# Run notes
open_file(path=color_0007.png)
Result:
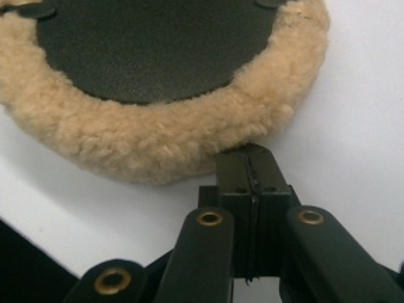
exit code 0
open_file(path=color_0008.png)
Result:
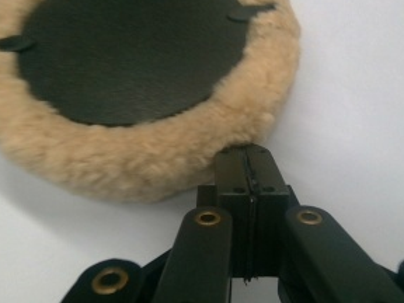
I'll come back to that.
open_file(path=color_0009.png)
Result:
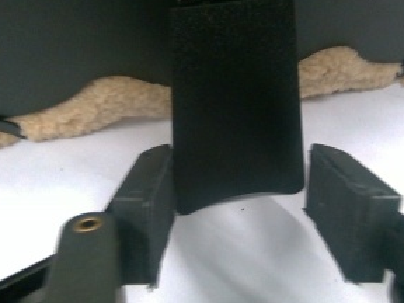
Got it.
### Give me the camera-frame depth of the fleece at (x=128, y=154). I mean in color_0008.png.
108 mm

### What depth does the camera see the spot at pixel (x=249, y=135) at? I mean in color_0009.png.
92 mm

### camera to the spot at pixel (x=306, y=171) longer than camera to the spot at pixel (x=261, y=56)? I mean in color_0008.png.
yes

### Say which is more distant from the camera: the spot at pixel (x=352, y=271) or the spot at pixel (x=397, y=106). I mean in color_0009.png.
the spot at pixel (x=397, y=106)

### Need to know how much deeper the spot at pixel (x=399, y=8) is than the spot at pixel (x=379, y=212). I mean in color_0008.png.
47 mm

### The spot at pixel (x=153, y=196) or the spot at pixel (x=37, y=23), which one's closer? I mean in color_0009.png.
the spot at pixel (x=153, y=196)

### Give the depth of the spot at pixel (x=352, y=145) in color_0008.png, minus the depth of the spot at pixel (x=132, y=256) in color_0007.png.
25 mm

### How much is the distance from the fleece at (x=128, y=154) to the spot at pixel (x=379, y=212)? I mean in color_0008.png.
99 mm

